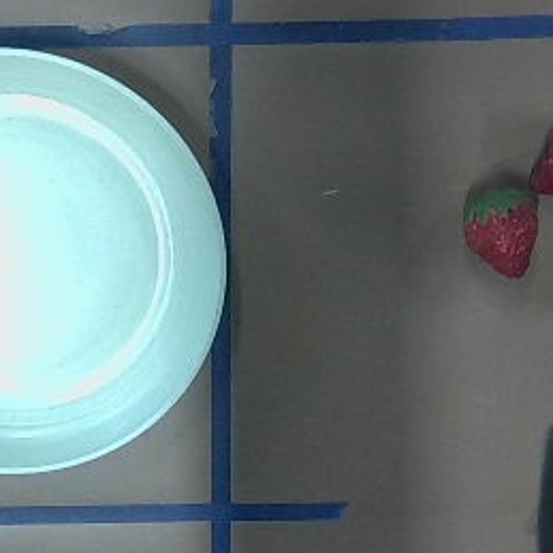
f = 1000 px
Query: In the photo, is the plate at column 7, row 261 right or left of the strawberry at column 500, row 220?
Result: left
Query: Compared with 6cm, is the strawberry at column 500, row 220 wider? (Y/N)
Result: N
